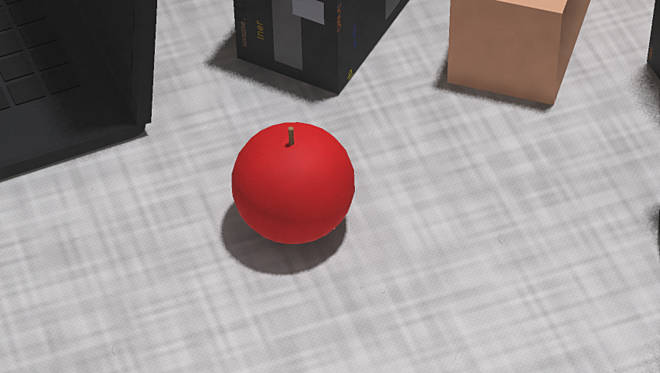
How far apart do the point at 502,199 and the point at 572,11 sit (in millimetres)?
109

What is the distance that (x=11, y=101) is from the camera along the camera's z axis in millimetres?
1038

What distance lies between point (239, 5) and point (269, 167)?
129 mm

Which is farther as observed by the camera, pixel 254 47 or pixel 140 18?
pixel 254 47

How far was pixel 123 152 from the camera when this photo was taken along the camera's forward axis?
1.029 m

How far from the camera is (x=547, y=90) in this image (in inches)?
40.98

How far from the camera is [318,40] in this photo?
1032 mm

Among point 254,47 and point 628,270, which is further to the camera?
point 254,47

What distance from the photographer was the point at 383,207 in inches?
39.38

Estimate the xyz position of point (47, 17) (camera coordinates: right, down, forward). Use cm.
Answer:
(-15.1, -9.1, 108.1)

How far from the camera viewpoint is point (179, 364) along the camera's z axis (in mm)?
935

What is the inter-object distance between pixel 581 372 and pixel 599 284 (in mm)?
55

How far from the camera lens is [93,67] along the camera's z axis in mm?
1054

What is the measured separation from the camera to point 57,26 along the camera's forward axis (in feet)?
3.532

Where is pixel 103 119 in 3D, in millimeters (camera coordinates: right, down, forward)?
(-116, -34, 1028)

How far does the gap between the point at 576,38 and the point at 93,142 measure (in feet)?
0.864

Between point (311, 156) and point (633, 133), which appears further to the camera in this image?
point (633, 133)

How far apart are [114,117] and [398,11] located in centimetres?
17.1

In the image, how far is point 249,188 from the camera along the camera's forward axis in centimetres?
95.3

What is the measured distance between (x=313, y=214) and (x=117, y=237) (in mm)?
105

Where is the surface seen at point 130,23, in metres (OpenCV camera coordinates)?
(-0.099, -0.080, 0.996)
